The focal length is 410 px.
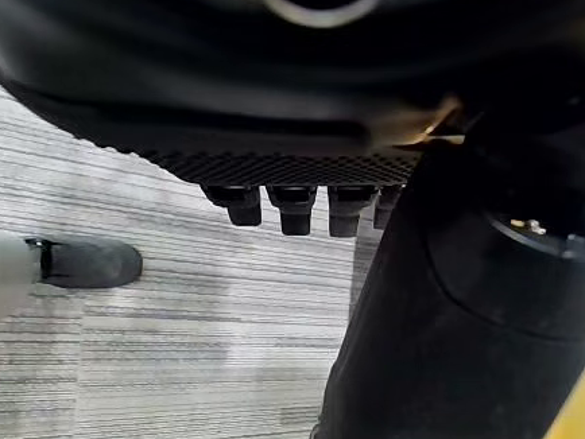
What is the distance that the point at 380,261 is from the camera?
0.089m

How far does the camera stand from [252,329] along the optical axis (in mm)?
635

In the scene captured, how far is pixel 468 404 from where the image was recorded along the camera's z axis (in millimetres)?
77

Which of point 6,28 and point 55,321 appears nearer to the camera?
point 6,28

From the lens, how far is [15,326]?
0.526 metres

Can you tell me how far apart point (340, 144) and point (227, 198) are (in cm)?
7.8

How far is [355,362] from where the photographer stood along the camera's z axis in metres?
0.092

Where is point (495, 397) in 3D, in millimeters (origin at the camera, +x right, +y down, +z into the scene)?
(41, 35, 76)

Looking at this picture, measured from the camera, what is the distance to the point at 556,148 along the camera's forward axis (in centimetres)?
6.3

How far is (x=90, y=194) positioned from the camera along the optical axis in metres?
0.569

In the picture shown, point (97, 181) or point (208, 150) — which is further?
point (97, 181)

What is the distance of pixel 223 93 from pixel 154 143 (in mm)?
18

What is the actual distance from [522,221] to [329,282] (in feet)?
2.078

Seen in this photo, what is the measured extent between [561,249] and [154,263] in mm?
575

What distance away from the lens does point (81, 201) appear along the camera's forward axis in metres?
0.565

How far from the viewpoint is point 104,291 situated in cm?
56.3

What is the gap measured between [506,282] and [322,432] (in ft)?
0.205

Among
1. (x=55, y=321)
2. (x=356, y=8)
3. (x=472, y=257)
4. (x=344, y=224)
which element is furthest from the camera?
(x=55, y=321)

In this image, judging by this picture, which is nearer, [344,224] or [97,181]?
[344,224]

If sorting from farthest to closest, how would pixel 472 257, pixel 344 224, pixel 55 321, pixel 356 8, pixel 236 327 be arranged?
pixel 236 327 → pixel 55 321 → pixel 344 224 → pixel 472 257 → pixel 356 8

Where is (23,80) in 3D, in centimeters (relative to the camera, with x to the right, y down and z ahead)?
(-3.6, -1.8, 6.0)

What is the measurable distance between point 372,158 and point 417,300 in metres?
0.030

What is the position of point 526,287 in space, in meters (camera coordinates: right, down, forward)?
(0.042, 0.012, 0.070)
